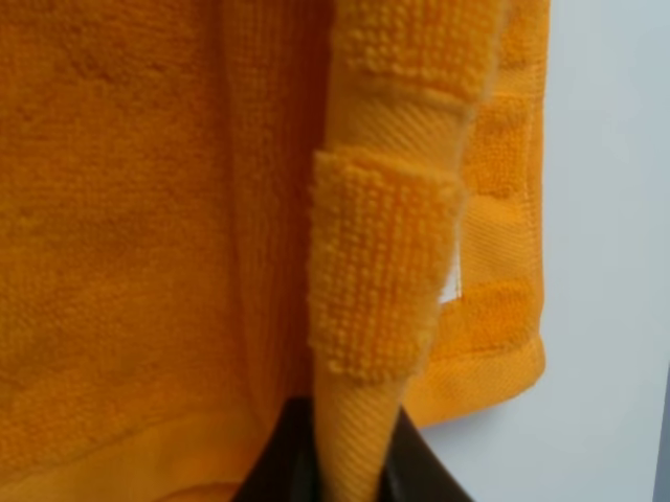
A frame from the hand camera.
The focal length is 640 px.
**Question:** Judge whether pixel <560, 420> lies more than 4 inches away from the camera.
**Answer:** Yes

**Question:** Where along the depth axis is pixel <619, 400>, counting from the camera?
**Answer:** 9.1 inches

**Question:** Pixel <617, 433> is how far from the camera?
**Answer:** 9.3 inches

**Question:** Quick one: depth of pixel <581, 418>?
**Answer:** 8.8 inches

